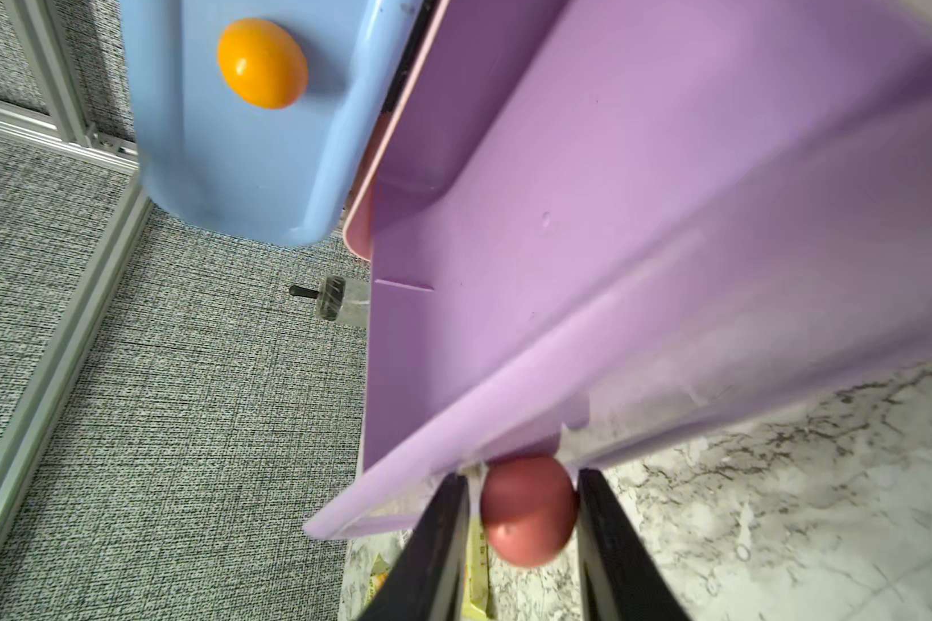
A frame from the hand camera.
Prompt: How far is the yellow packet at (475, 591) from where the fingertips are?
Response: About 23.4 cm straight-line.

